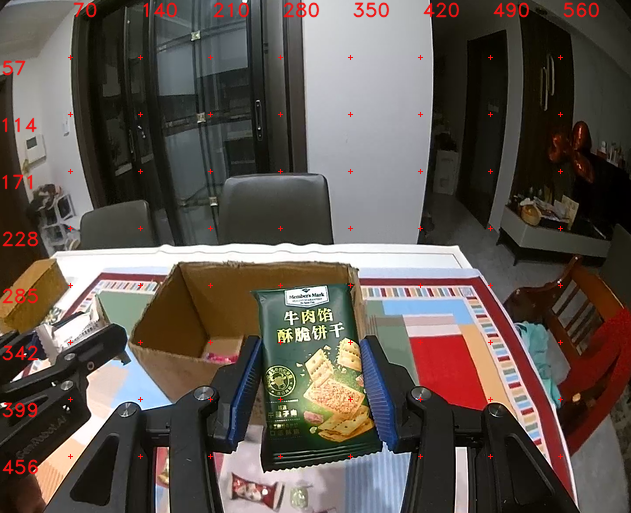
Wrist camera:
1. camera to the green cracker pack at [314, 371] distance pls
0.107 meters
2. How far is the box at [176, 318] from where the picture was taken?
0.314 meters
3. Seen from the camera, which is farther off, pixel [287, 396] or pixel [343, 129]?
pixel [343, 129]
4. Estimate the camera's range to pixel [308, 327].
0.118 meters
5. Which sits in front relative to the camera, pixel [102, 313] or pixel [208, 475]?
pixel [208, 475]
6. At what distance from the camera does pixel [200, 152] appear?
1.359 meters
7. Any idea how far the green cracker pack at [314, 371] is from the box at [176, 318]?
0.277 meters
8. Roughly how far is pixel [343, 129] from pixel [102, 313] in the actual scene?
1.222 meters
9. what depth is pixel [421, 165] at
1.198 meters
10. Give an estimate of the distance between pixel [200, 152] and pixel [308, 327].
1.535 meters
